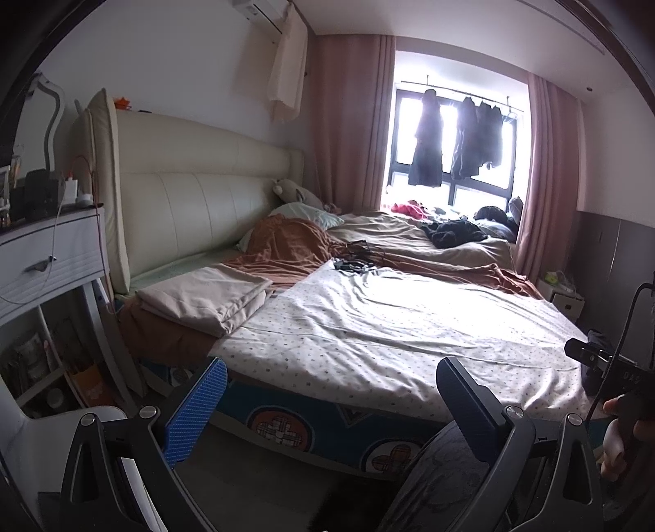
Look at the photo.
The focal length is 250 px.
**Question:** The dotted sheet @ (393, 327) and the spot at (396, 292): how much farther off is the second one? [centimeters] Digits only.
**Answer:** 28.5

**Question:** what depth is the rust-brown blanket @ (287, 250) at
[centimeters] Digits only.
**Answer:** 116.8

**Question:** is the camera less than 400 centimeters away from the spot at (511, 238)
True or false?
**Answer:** true

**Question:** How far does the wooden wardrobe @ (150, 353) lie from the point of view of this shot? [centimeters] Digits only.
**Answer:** not in the image

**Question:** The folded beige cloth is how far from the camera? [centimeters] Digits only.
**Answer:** 61.3

